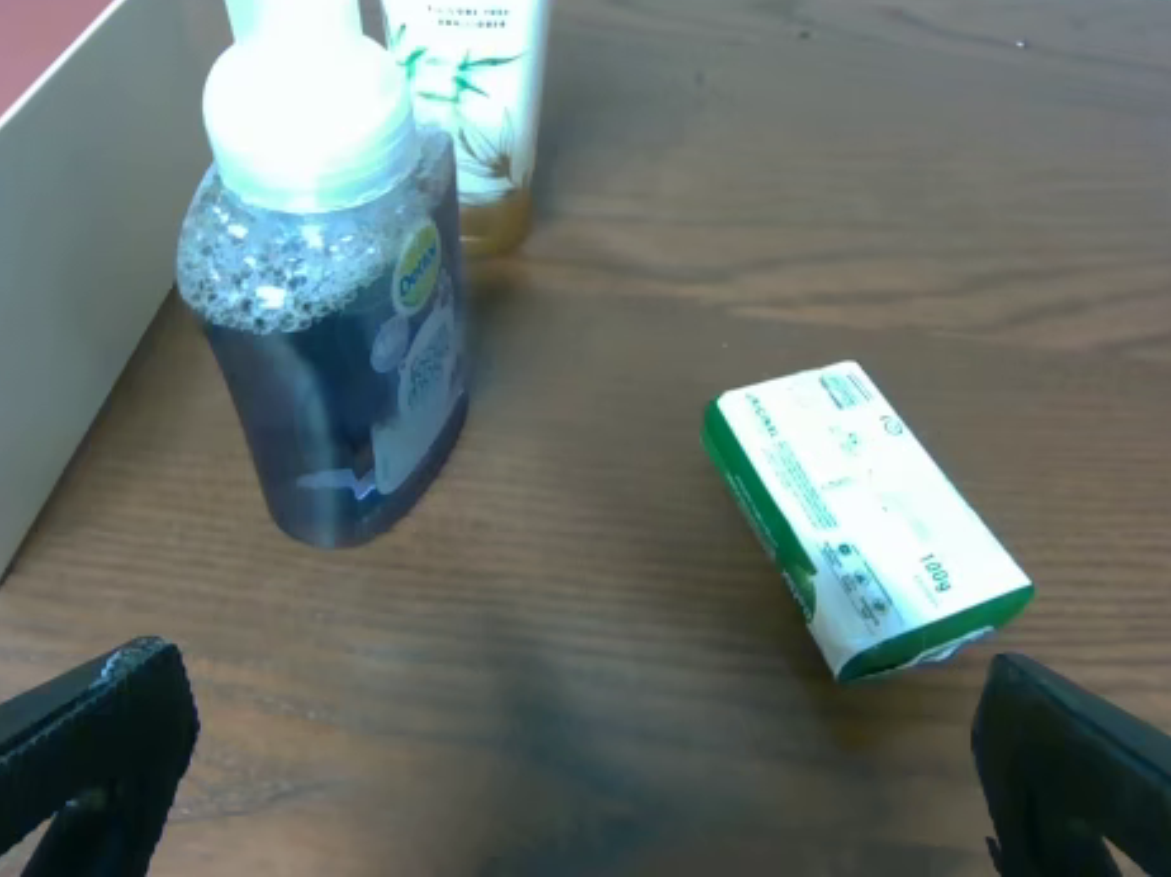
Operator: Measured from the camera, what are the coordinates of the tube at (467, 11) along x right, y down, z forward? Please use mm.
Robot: (-31, -124, 251)
